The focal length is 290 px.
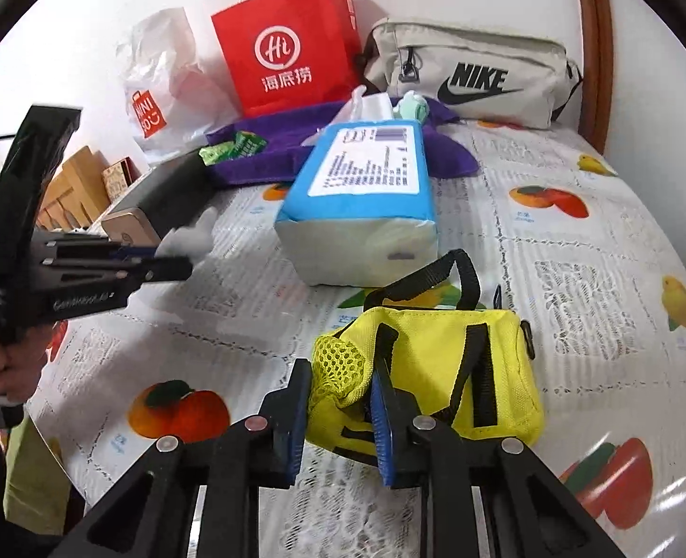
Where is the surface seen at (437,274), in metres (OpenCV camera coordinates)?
(0.045, -0.002, 0.135)

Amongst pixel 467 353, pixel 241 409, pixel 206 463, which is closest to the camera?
pixel 206 463

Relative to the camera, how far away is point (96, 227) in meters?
0.40

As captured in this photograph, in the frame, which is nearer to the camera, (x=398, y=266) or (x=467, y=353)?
(x=467, y=353)

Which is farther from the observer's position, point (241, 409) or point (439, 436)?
point (241, 409)

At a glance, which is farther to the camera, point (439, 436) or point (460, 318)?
point (460, 318)

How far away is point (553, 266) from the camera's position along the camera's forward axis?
0.17 metres

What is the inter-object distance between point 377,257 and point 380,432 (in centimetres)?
10.2

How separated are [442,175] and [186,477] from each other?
0.981ft

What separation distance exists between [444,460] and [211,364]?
150 mm

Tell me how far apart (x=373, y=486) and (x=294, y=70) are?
0.55 meters

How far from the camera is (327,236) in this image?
0.16 metres

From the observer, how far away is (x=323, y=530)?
9.4 centimetres

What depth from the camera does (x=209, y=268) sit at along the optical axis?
23.0cm

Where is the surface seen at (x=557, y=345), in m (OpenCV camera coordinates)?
(0.122, 0.036, 0.130)

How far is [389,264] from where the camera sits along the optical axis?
0.17 m

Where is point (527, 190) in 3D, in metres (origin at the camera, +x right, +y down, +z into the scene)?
(0.179, -0.088, 0.235)

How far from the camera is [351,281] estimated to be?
18.4 cm

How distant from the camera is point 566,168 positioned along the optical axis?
0.857ft

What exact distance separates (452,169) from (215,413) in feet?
0.95

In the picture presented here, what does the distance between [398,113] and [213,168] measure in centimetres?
22.4

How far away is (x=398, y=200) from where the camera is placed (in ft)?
0.49

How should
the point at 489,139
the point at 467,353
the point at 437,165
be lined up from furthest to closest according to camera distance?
the point at 489,139
the point at 437,165
the point at 467,353
